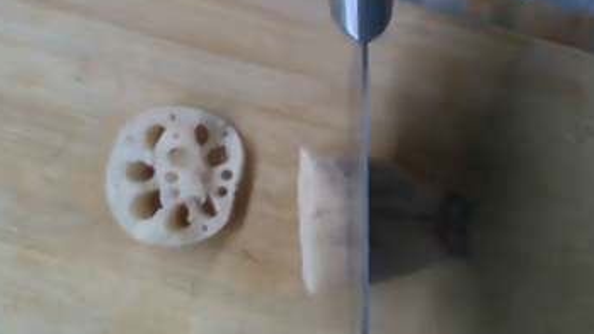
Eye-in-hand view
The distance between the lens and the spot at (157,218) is 12 in.
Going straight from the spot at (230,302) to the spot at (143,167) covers 3 in.
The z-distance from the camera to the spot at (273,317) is 13 in.
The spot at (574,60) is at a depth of 12 in.
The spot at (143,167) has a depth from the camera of 12 in.
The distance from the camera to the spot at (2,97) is 13 in.
